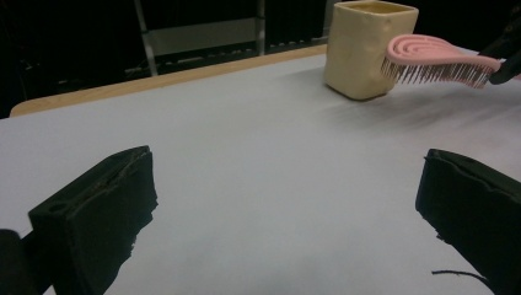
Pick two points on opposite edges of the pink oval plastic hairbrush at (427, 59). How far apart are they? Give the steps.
Real size ≈ 12.4 cm
Edges: (386, 56), (500, 65)
Apparent size = √((500 − 386)² + (65 − 56)²) = 114 px
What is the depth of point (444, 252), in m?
0.189
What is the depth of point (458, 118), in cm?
33.5
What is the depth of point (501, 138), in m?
0.302
